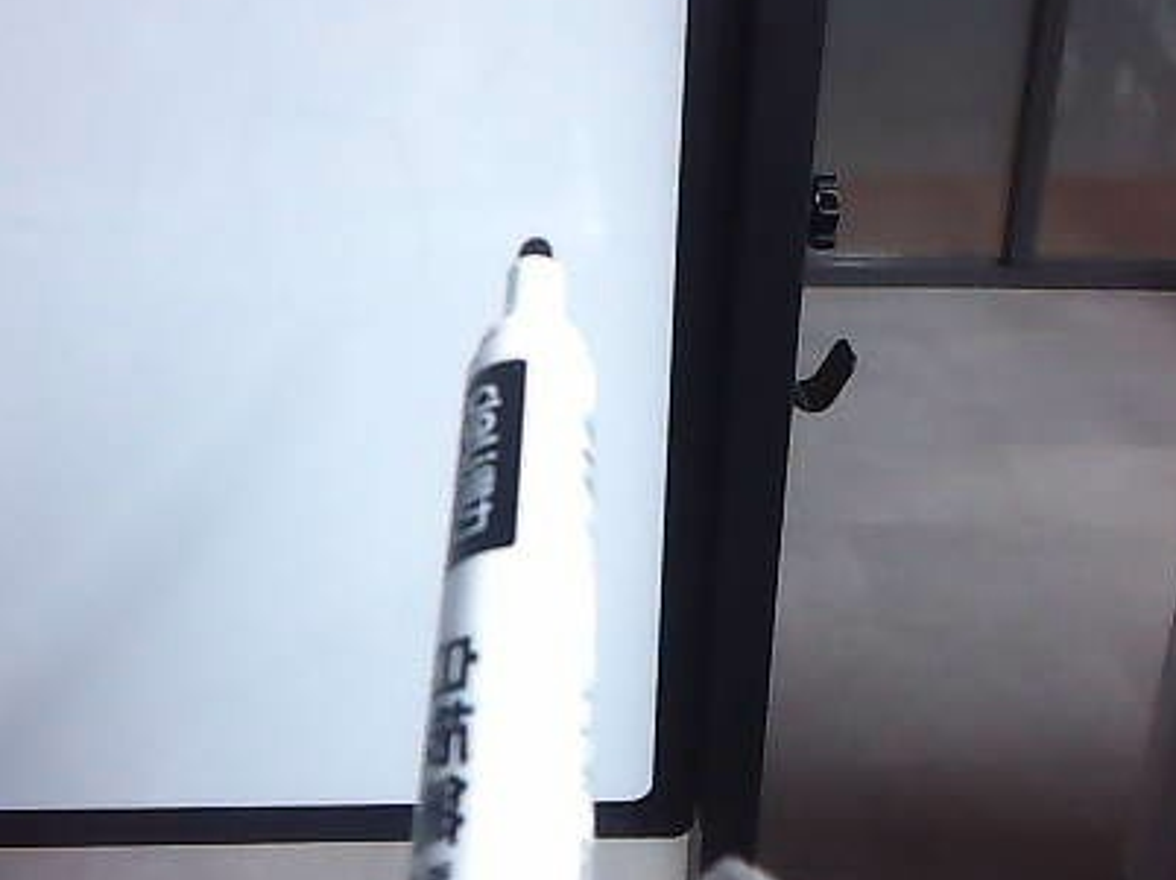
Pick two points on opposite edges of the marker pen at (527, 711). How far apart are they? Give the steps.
Real span ≈ 1.3 cm
Opposite edges: (431, 700), (585, 719)
Apparent span = √((585 − 431)² + (719 − 700)²) = 155 px
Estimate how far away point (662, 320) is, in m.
0.41
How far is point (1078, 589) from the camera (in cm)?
196.9
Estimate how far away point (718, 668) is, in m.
0.45
